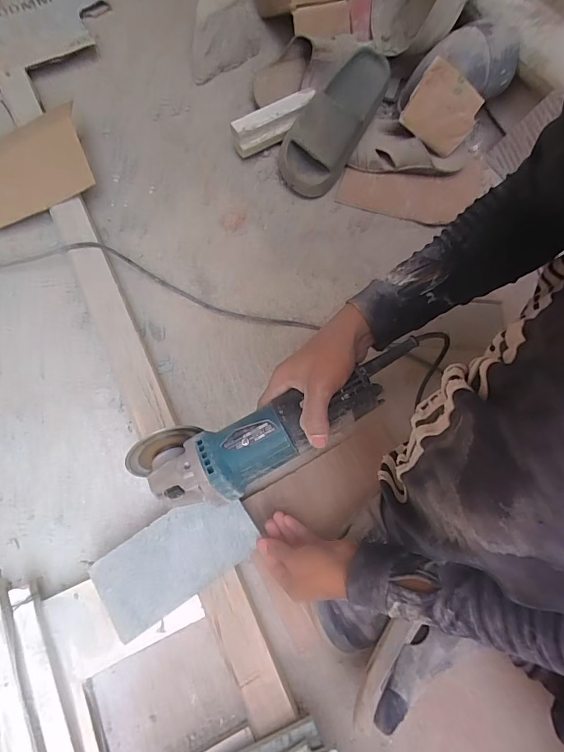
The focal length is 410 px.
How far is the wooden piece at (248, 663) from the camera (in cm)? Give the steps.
Opposite edges: (217, 581), (279, 728)
Actual span across the line of sight: about 18.7 cm
Span in pixels = sqrt((279 - 217)^2 + (728 - 581)^2) = 160 px
Depth = focal length * actual span / span in pixels = 410 * 18.7 / 160 = 47.9 cm
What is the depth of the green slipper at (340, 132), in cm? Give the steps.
Opposite edges: (375, 50), (291, 191)
Actual span across the line of sight: about 28.9 cm
Span in pixels = sqrt((375 - 291)^2 + (191 - 50)^2) = 164 px
Depth = focal length * actual span / span in pixels = 410 * 28.9 / 164 = 72.2 cm
